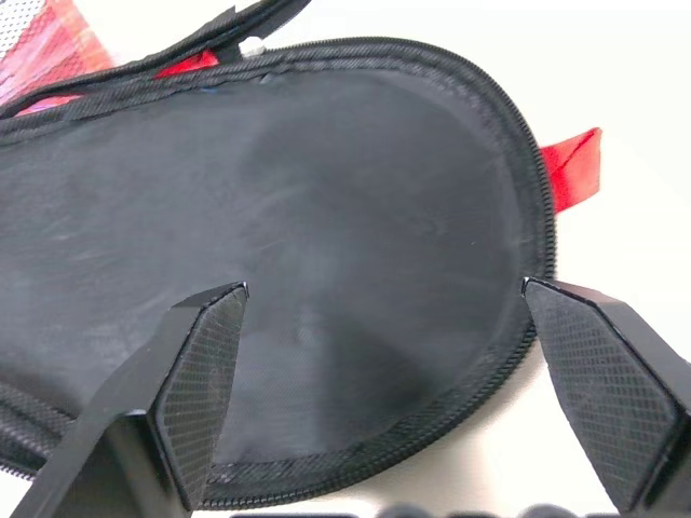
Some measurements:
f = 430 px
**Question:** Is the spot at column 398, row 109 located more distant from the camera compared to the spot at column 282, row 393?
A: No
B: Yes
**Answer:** B: Yes

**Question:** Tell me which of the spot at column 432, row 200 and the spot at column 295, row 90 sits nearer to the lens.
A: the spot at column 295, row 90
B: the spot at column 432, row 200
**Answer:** B: the spot at column 432, row 200

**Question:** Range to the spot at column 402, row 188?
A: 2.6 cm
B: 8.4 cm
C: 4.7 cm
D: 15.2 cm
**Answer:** D: 15.2 cm

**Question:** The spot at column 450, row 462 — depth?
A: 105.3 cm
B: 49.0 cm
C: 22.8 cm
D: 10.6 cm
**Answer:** D: 10.6 cm

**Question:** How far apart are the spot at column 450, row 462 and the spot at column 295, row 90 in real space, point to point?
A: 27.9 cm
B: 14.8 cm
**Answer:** B: 14.8 cm

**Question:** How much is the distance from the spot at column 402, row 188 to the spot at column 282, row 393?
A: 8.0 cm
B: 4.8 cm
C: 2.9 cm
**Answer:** A: 8.0 cm

